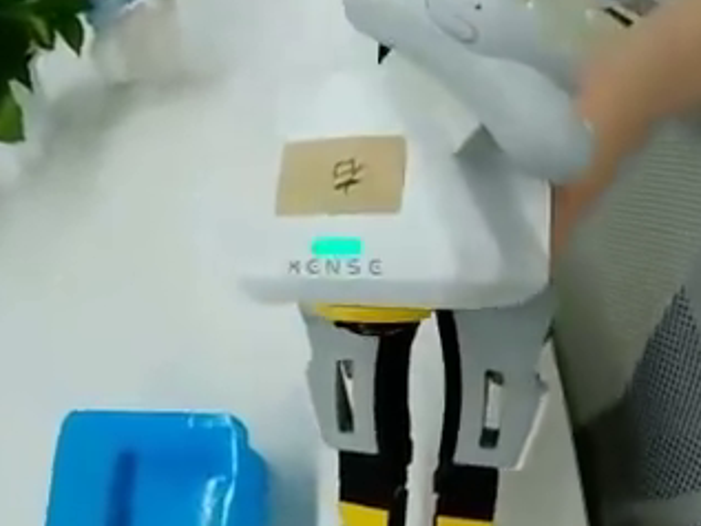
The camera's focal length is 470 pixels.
Input: From the camera's point of view, is the surface at 246,281 or the surface at 127,343 farther away?
Options: the surface at 127,343 | the surface at 246,281
Output: the surface at 127,343
Input: How far away from the viewer does the surface at 129,434 sit?
Options: 233 millimeters | 369 millimeters
Output: 233 millimeters
Input: So how far away from us is the surface at 268,116 in this picture?
Options: 2172 millimeters | 1005 millimeters | 4696 millimeters | 465 millimeters
Output: 465 millimeters
Input: Distance of the surface at 618,314 from the lens?
Options: 123 millimeters | 255 millimeters
Output: 255 millimeters
Input: depth from camera for the surface at 306,339
Options: 291 millimeters | 566 millimeters
Output: 291 millimeters
Input: How much is the distance from the surface at 618,314 to the surface at 127,343?
Options: 147 millimeters | 338 millimeters | 223 millimeters
Output: 338 millimeters
Input: Is the separation between the surface at 522,409 and the camera under 220 millimeters?
Options: Yes | No
Output: Yes
Input: Please estimate how far the surface at 522,409 lies from the surface at 306,339.
Options: 352 millimeters | 177 millimeters
Output: 177 millimeters
